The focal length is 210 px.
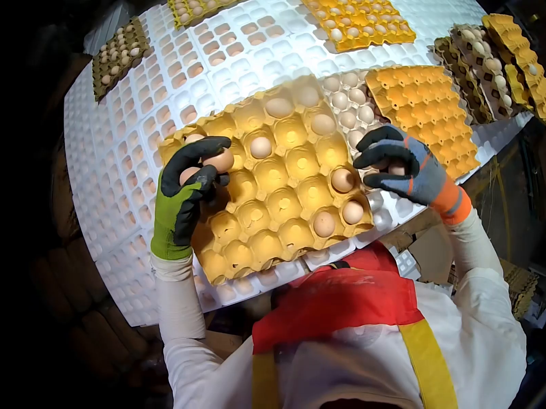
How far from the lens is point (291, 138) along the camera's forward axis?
33.3 centimetres

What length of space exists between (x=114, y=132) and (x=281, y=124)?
1.934 ft

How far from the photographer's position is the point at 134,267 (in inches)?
21.74

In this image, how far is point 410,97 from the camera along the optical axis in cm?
36.2

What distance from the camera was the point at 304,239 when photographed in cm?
33.3

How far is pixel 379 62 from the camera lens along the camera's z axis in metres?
0.423

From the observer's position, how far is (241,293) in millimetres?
521

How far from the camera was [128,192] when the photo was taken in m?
0.528

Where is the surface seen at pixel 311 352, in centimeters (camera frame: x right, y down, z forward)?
(3.6, 15.1, 17.2)

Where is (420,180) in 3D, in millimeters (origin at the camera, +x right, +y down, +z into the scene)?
(169, -27, 195)

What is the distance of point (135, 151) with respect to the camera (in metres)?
0.527

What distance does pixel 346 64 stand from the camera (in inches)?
18.66

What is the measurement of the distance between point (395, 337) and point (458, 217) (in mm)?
165

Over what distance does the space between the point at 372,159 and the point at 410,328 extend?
19.7cm

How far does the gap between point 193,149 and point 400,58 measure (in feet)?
2.020

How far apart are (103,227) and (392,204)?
0.912 metres

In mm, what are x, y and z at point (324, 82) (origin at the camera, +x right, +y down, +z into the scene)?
(117, -289, 423)

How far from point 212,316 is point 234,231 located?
4.158ft
